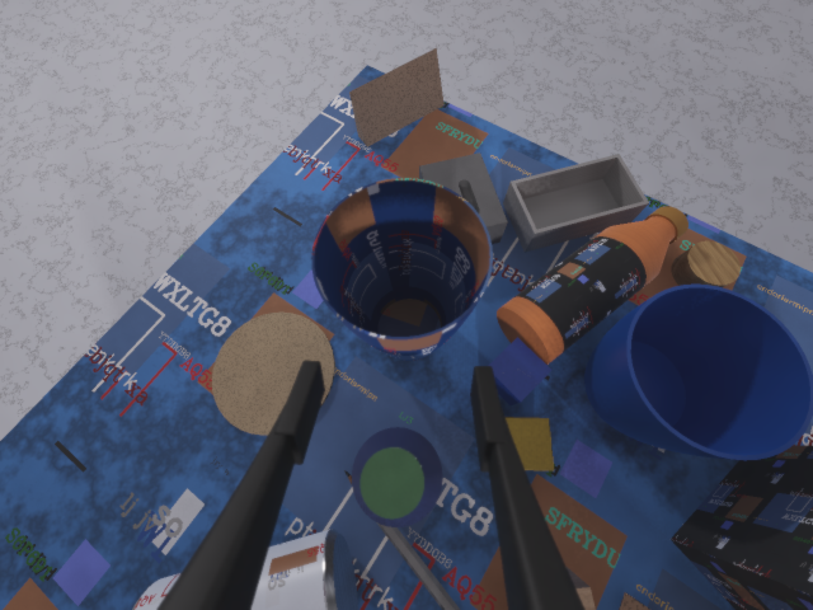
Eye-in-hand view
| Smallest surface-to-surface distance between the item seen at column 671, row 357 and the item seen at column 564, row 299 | 0.9 centimeters |
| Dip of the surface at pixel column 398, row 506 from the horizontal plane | 0 deg |
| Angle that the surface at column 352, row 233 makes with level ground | 84 deg |
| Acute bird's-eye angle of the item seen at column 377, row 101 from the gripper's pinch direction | 36 deg |
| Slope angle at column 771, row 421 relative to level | 88 deg |
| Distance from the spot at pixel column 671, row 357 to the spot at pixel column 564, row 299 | 11.5 centimeters |
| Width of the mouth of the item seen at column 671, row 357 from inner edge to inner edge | 9.7 centimeters |
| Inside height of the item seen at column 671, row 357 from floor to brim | 8.7 centimeters |
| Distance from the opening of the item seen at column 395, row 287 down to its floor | 13.8 centimeters |
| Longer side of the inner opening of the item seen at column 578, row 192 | 9.9 centimeters |
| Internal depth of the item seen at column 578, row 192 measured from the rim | 3.0 centimeters |
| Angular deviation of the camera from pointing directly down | 20 deg |
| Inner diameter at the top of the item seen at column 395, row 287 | 9.1 centimeters |
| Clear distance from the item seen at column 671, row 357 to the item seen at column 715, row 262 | 5.9 centimeters |
